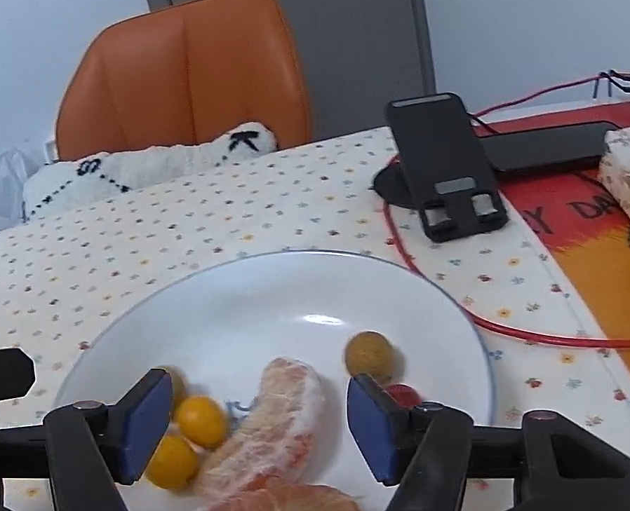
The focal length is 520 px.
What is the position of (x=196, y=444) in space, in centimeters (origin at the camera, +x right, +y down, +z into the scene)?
(-5.4, 8.9, 23.0)

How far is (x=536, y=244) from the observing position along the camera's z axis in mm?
329

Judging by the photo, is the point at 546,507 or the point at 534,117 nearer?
the point at 546,507

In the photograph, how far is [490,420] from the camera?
0.187 metres

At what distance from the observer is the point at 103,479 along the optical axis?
66mm

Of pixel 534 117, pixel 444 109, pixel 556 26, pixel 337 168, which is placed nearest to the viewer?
pixel 444 109

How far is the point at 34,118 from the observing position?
5.183ft

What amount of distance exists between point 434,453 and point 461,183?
31.1cm

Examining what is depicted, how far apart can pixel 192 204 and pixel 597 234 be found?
1.152 ft

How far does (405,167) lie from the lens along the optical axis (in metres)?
0.373

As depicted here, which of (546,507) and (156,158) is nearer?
(546,507)

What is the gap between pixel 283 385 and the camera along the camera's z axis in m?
0.245

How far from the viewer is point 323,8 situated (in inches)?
62.10

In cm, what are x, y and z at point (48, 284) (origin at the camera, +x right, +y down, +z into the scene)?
(-22.7, 2.5, 40.8)

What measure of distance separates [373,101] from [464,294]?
158.3 centimetres

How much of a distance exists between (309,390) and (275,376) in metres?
0.024

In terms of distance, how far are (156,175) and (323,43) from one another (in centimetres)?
109.3

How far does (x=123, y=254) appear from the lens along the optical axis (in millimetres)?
426

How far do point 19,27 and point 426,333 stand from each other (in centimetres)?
173.1

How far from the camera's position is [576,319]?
26.7cm

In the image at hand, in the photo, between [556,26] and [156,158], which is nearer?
[156,158]

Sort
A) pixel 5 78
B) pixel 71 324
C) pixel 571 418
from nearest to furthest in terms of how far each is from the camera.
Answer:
pixel 571 418 < pixel 71 324 < pixel 5 78

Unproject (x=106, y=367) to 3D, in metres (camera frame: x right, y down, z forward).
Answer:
(-0.111, 0.061, 0.262)
